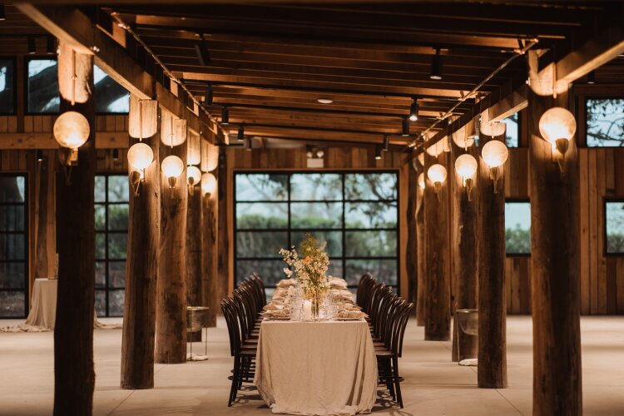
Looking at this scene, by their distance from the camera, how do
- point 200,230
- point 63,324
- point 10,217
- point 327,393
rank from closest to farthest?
1. point 63,324
2. point 327,393
3. point 200,230
4. point 10,217

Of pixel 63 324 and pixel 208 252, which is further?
pixel 208 252

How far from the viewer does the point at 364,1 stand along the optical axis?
15.1 feet

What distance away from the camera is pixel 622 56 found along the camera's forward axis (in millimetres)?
11570

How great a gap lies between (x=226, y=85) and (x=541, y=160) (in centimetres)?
408

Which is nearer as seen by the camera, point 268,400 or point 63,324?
point 63,324

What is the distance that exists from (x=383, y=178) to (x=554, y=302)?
32.4ft

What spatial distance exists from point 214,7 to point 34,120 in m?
9.76

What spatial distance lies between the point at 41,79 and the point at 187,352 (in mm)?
7012

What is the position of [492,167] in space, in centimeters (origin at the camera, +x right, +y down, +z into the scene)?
(170, -38, 807)

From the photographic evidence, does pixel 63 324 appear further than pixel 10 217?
No

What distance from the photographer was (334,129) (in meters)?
12.8

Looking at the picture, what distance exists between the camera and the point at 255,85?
914 cm

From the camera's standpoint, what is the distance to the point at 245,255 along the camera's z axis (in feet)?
52.0

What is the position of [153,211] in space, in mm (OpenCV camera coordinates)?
(-1496, 35, 8070)

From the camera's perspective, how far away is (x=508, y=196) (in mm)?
15359

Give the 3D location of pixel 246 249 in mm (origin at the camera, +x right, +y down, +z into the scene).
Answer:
(-1212, 764, 15859)

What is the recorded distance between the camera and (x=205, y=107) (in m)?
11.3

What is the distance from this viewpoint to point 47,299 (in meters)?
13.6

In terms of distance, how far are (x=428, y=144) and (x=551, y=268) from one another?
6.26m

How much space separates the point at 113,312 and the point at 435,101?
828cm

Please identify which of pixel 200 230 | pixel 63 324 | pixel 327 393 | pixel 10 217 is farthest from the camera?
pixel 10 217

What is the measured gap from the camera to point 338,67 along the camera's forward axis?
802 centimetres
